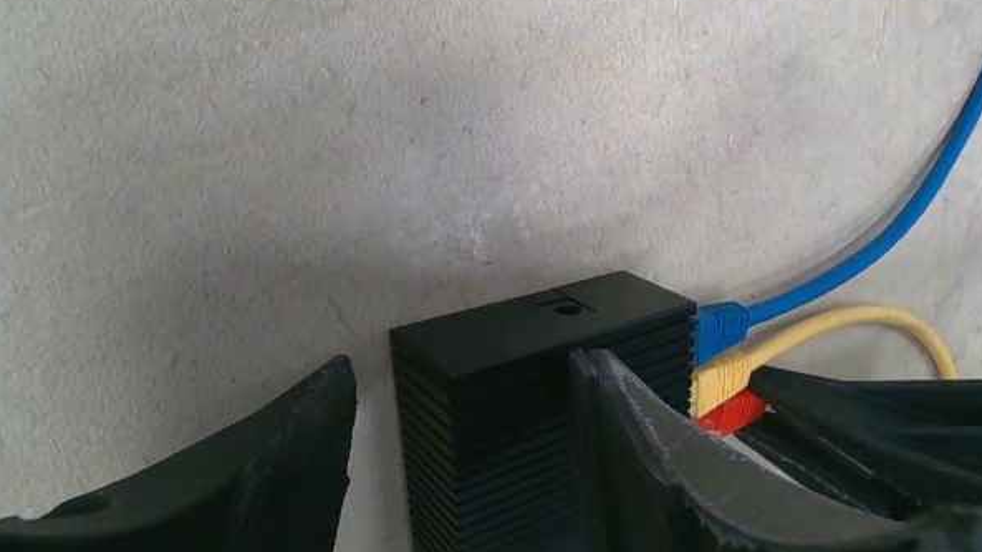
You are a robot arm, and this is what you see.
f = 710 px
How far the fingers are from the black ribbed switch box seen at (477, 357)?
approx. 0.4 cm
